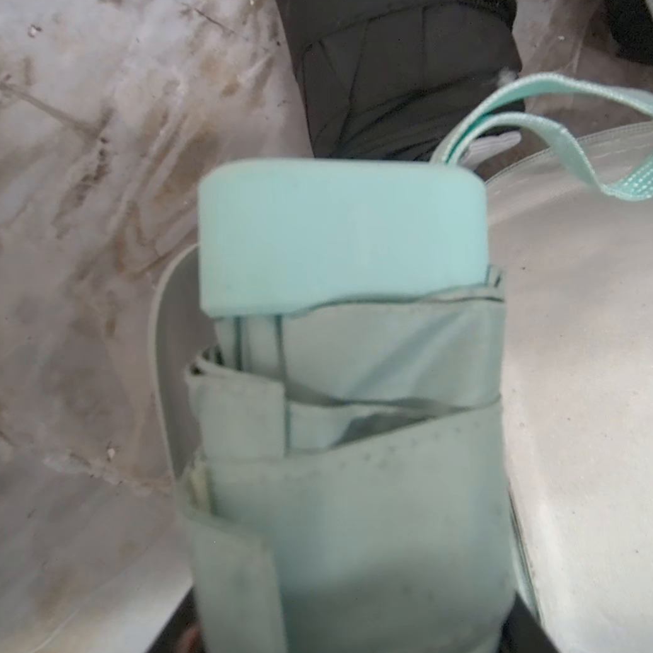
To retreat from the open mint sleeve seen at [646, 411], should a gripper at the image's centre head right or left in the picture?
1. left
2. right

1

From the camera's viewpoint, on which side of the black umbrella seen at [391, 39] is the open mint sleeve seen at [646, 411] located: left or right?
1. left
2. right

2

